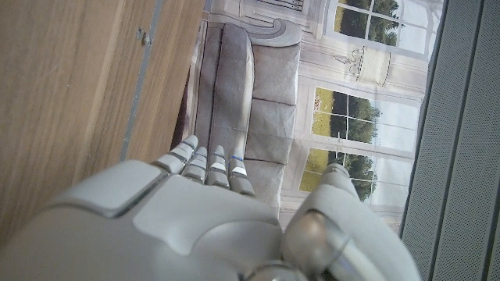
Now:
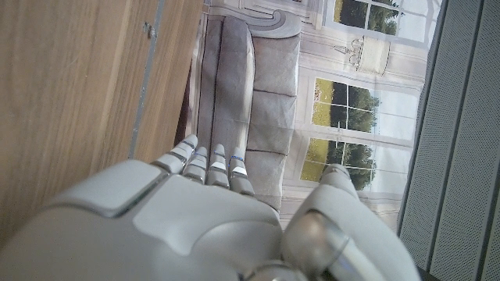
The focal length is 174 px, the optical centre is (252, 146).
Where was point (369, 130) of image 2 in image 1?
[369, 141]
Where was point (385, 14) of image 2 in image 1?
[385, 25]
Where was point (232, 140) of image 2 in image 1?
[230, 149]
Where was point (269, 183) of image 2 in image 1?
[268, 193]
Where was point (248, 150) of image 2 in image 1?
[246, 159]
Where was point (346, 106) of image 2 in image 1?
[346, 116]
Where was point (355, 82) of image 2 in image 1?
[355, 92]
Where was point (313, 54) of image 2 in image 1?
[314, 63]
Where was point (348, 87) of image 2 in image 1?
[349, 96]
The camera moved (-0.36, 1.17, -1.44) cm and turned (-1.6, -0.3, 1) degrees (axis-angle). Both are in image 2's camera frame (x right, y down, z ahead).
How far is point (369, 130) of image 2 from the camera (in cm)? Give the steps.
Same point in image 1: (369, 141)
Lens distortion: small
Without the rotation = (369, 141) rotated by (1.6, 0.3, -1) degrees = (370, 134)
Disparity in y = 134 - 130 = 4 px, too small to triangulate
Depth ≈ 62.5 cm
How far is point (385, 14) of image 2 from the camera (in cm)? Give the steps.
Same point in image 1: (385, 25)
Lens distortion: small, but non-square pixels can throw off triangulation
Depth ≈ 62.3 cm
